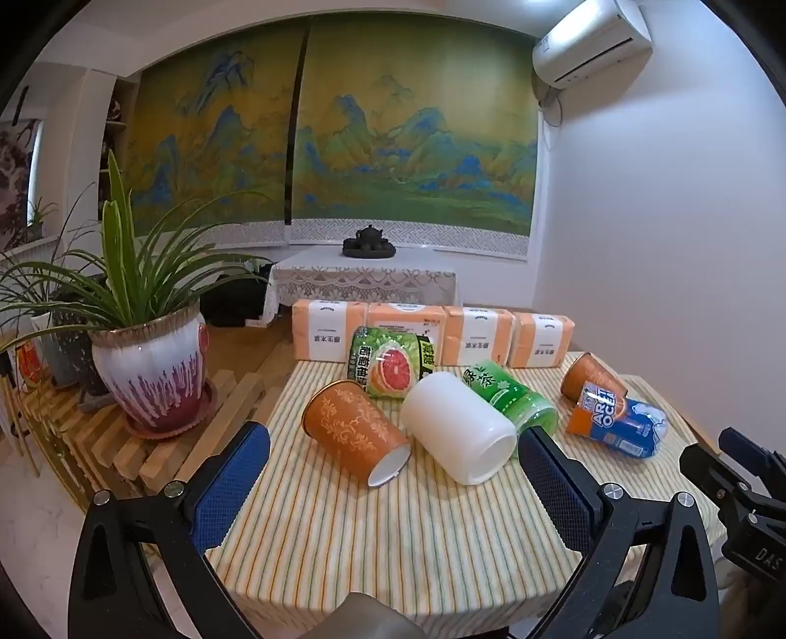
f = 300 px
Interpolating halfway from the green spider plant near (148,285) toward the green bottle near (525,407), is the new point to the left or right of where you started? right
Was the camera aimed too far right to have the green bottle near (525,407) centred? no
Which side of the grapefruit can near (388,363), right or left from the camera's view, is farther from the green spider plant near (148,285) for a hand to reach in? right
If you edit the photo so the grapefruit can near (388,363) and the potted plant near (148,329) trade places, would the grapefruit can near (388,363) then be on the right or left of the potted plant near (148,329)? left
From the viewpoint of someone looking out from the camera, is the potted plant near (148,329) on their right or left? left
